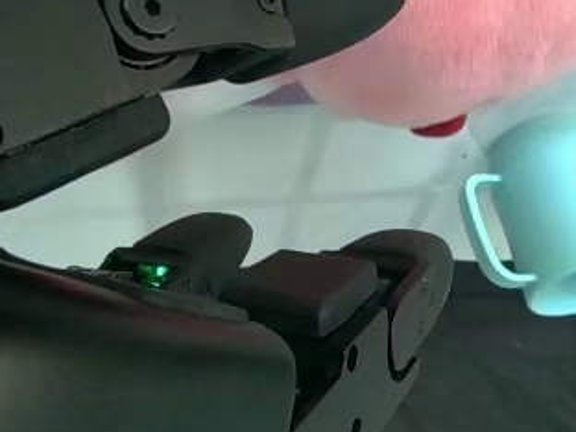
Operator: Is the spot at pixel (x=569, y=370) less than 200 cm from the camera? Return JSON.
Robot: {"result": true}
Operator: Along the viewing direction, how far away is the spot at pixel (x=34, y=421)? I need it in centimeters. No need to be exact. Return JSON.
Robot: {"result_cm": 6}
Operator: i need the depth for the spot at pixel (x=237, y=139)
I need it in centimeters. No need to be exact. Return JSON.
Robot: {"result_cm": 38}
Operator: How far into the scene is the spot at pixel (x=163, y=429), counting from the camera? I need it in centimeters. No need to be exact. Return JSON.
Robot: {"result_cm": 7}
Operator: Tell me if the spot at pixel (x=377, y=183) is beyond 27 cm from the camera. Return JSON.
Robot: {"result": true}
